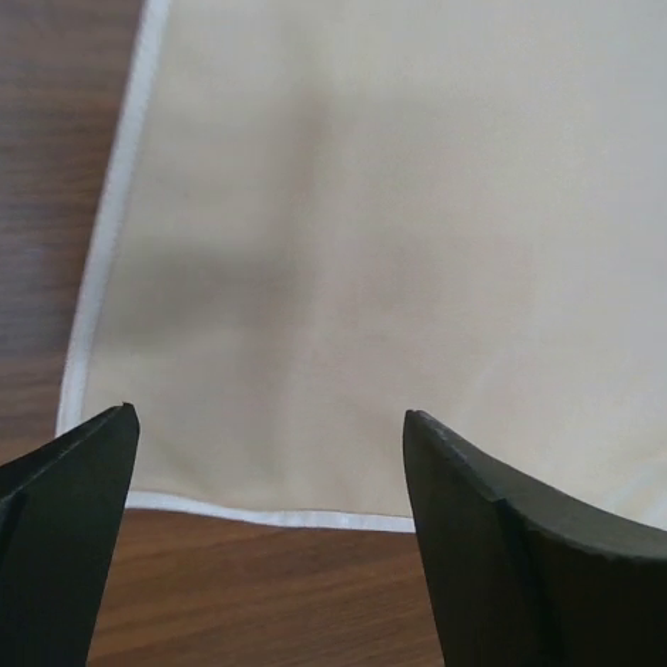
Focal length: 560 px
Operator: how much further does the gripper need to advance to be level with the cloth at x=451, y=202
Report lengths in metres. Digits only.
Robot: 0.103
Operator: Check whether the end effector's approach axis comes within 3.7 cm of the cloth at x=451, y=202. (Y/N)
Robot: N
